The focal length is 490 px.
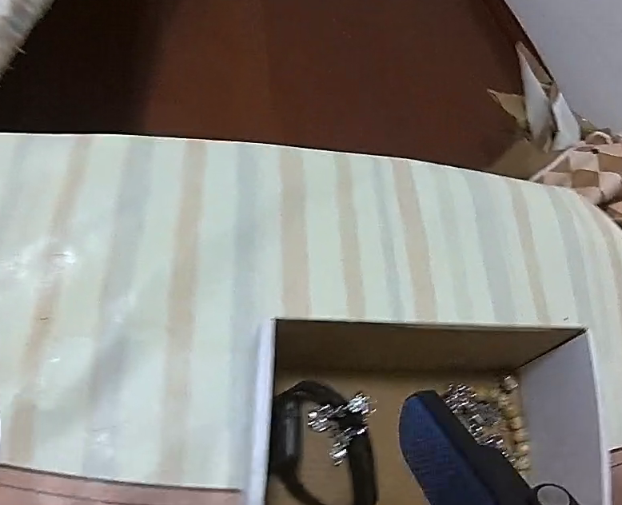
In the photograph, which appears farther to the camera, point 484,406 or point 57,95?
point 57,95

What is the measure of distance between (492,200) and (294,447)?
0.237 meters

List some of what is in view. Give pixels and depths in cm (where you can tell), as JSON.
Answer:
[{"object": "silver chain", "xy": [473, 412]}, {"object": "striped cloth", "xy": [113, 252], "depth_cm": 27.3}, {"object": "beaded bracelet", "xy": [517, 428]}, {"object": "open white cardboard box", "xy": [563, 396], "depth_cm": 24.3}]

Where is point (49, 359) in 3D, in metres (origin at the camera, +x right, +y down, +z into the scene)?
(-0.139, 0.060, 0.234)

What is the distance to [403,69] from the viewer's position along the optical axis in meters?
1.118

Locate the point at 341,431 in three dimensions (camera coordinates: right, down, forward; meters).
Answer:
(0.019, 0.093, 0.246)

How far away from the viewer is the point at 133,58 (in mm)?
961

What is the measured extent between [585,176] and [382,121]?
473 millimetres

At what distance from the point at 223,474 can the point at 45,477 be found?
93 mm

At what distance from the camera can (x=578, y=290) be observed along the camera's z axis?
333 mm

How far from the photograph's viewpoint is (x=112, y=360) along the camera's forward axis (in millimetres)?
243

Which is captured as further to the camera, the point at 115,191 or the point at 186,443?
the point at 115,191

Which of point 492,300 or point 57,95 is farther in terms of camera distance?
point 57,95

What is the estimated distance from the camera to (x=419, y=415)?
0.108m

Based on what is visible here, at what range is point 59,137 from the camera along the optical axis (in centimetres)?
30.4

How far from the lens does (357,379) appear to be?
0.267 metres

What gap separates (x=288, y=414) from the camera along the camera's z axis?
0.721ft

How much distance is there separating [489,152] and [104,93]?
84.4 cm
